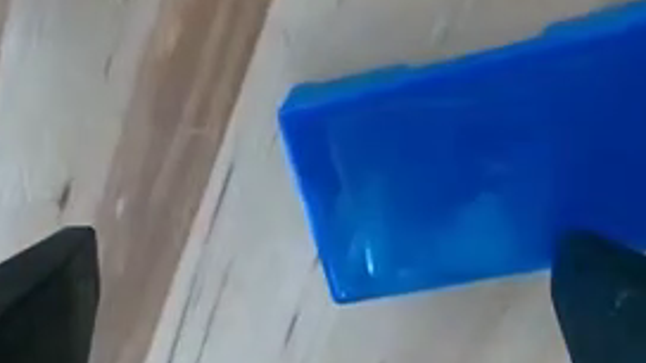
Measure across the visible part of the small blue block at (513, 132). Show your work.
True size ≈ 3.4 cm
Edge pixels: (492, 48), (547, 266)
Apparent size = √((547 − 492)² + (266 − 48)²) = 225 px
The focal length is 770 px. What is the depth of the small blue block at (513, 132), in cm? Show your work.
Depth = focal length × true size ÷ apparent size = 770 × 3.4 ÷ 225 = 11.6 cm
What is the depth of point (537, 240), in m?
0.113
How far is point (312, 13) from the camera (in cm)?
12.7
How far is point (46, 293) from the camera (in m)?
0.088
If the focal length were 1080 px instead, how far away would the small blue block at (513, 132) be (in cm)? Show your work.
Depth = focal length × true size ÷ apparent size = 1080 × 3.4 ÷ 225 = 16.3 cm
